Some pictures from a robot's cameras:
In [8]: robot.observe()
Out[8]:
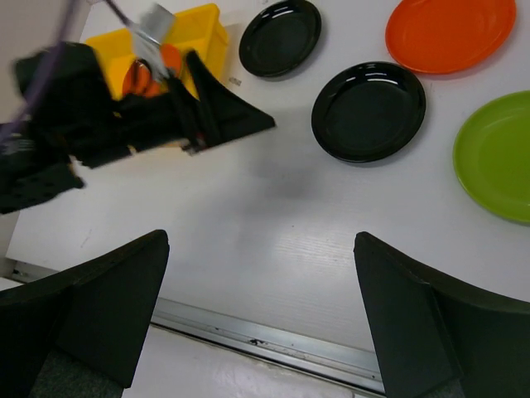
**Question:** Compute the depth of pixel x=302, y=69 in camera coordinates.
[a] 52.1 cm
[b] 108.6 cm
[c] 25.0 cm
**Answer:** a

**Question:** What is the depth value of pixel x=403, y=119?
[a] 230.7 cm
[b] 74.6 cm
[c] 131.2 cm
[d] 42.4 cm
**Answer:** d

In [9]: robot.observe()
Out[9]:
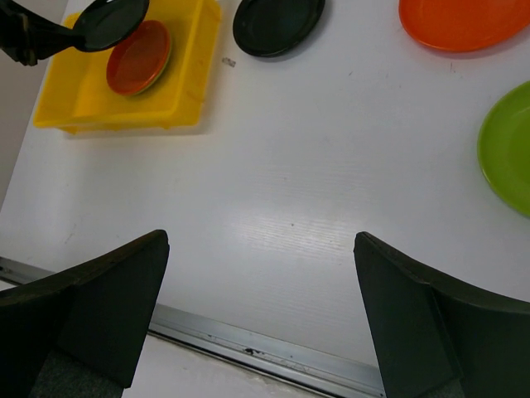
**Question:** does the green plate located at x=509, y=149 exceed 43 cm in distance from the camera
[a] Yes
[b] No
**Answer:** b

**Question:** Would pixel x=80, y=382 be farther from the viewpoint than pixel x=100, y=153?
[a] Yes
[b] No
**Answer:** b

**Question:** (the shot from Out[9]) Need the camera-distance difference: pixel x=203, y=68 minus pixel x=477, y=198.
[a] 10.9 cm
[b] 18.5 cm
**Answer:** b

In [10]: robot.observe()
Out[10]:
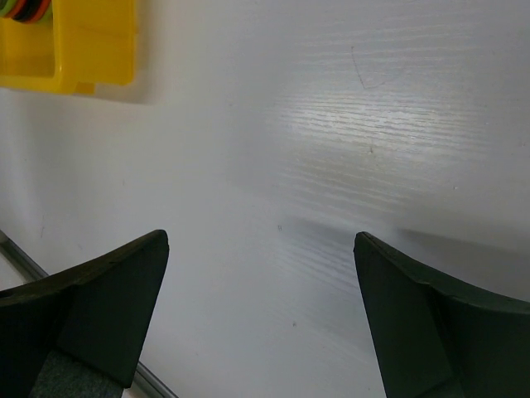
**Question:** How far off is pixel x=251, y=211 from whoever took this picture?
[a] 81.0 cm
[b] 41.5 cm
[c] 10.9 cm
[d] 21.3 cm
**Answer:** d

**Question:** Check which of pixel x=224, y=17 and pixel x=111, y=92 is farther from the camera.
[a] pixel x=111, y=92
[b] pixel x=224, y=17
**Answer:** a

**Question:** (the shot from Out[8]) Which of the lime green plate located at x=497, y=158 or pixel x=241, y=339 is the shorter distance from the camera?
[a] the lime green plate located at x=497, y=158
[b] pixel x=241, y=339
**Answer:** a

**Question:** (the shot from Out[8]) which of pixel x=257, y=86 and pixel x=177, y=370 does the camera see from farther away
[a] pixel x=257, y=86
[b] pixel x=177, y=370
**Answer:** a

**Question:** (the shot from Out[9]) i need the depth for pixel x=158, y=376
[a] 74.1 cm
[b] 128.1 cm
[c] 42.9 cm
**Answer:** c

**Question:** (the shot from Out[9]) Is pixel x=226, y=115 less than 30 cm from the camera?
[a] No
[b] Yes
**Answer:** a

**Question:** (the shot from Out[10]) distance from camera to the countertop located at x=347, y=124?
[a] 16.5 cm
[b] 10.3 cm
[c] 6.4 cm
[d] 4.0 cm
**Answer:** a

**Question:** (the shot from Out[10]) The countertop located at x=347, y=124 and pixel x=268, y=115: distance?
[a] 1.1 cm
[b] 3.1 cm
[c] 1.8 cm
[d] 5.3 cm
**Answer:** d

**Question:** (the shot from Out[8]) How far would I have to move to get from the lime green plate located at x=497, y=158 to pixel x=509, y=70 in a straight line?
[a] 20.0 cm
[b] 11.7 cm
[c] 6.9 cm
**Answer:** b

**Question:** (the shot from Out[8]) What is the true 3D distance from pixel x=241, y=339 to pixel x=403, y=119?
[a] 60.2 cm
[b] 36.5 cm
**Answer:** b

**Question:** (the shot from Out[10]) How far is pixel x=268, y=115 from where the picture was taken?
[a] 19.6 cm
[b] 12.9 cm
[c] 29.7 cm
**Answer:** a

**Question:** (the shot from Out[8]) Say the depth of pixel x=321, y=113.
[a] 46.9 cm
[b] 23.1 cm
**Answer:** a

